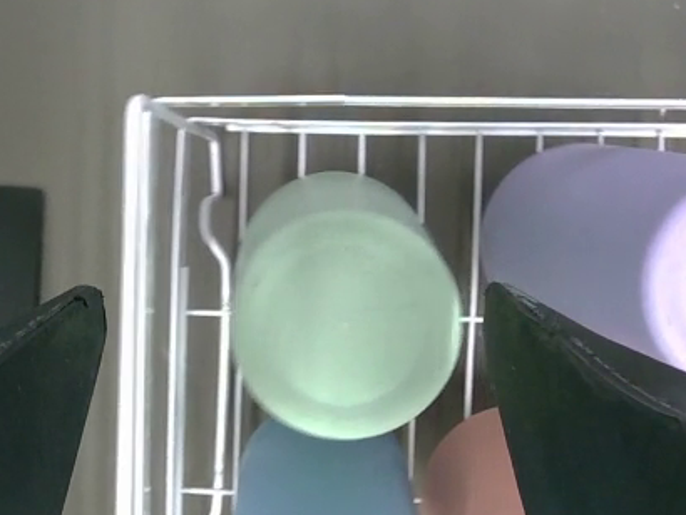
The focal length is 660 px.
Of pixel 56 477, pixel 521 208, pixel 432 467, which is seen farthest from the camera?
pixel 432 467

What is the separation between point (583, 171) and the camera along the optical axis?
0.234 meters

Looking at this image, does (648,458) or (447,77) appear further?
(447,77)

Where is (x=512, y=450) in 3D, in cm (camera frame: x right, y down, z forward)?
(3.3, 3.8, 13.4)

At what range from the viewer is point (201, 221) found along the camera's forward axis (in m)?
0.310

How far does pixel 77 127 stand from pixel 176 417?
0.531 ft

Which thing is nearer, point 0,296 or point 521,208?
point 521,208

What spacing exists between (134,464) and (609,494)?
16.4 cm

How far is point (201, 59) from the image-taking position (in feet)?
1.081

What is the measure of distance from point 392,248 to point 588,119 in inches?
8.45

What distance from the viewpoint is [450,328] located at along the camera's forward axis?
0.171 m

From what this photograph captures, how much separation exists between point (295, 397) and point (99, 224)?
210mm

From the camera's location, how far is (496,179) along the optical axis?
33.9cm

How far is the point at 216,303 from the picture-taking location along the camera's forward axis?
0.342 metres

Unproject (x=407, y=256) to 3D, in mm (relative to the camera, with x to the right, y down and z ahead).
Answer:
(16, 0, 169)

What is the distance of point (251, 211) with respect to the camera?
33.8 centimetres

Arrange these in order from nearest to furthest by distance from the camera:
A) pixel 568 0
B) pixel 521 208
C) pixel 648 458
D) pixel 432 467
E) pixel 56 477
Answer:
pixel 648 458 → pixel 56 477 → pixel 521 208 → pixel 432 467 → pixel 568 0

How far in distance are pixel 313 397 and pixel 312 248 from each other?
3.8cm

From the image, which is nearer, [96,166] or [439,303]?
[439,303]

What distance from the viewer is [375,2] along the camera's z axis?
1.081 ft

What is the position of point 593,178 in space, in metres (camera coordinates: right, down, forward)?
(0.081, -0.026, 0.219)

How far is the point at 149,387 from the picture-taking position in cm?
33.8

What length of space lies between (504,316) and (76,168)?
269 mm
